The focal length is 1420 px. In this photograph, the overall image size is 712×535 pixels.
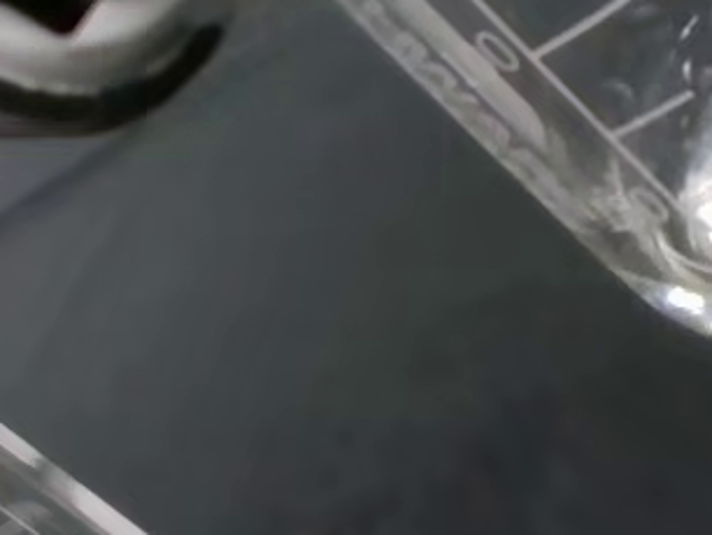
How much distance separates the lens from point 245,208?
388mm

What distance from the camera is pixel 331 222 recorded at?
338 mm

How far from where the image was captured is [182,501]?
0.959 ft

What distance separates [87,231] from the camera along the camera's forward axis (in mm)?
480

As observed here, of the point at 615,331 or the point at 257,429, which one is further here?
the point at 257,429

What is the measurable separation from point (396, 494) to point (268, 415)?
0.06 m

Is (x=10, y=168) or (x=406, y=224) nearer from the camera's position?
(x=406, y=224)

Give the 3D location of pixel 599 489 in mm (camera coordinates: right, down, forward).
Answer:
(34, 32, 201)

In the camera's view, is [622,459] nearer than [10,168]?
Yes

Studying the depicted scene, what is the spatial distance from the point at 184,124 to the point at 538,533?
309mm

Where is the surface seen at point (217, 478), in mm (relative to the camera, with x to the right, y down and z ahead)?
(-28, 42, 289)

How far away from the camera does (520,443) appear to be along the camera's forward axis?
0.22 m

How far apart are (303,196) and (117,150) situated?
0.604 ft

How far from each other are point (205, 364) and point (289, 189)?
6.2cm

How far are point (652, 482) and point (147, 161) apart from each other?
322 mm

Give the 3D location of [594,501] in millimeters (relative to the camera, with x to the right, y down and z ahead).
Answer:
(34, 33, 200)

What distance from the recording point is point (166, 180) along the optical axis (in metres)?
0.46

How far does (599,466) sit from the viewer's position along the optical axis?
0.20 m

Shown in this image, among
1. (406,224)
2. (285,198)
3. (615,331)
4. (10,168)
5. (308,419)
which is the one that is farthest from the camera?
(10,168)

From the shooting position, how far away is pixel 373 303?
0.961 feet

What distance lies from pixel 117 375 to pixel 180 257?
0.04 m

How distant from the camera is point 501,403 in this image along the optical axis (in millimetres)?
234

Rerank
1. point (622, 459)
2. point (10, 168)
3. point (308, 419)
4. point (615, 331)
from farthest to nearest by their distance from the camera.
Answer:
1. point (10, 168)
2. point (308, 419)
3. point (615, 331)
4. point (622, 459)
